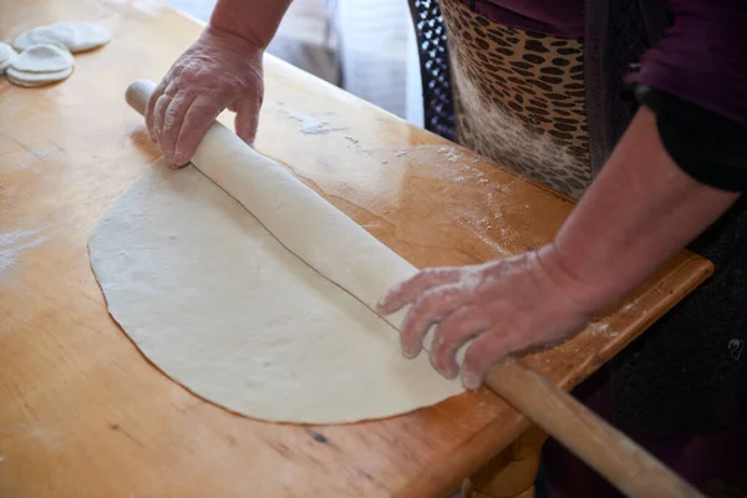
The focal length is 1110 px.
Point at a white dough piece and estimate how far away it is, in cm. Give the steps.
Location: (245, 310)
Opposite edges: (101, 220), (410, 410)
Apparent size = √((410 - 101)² + (410 - 220)²) = 363 px
Actual size ≈ 36.0 cm
Distance = focal length · actual size / apparent size = 1110 · 36.0 / 363 = 110.1 cm
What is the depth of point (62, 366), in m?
1.06
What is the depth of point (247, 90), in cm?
135.1
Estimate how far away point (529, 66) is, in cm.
120.6
